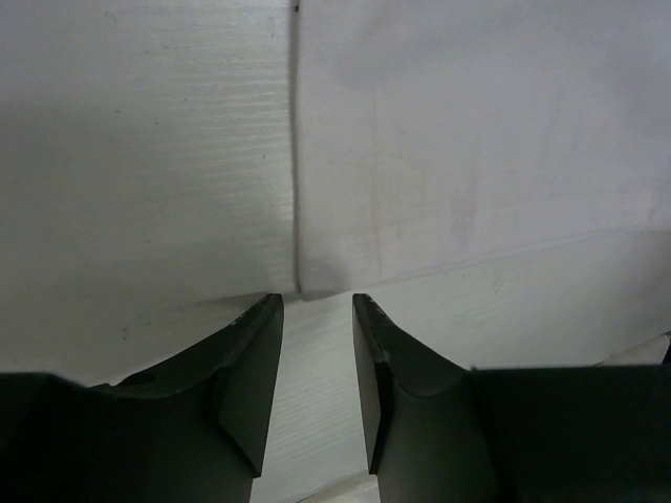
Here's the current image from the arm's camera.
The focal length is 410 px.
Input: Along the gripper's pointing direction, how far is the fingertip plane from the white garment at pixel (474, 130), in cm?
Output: 6.0
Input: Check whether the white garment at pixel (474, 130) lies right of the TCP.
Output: Yes
